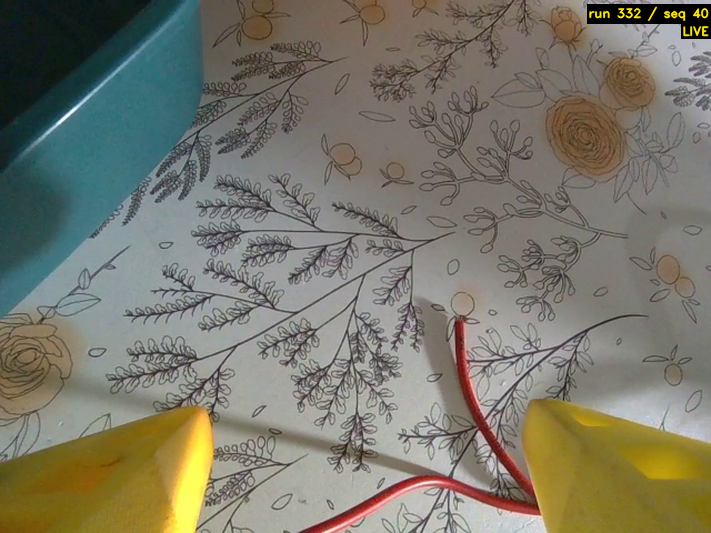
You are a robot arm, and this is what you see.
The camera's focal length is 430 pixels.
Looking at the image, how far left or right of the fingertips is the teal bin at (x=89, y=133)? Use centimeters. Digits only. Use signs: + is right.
-5.7
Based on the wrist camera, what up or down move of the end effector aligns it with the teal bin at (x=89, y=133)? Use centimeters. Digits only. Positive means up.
5.8
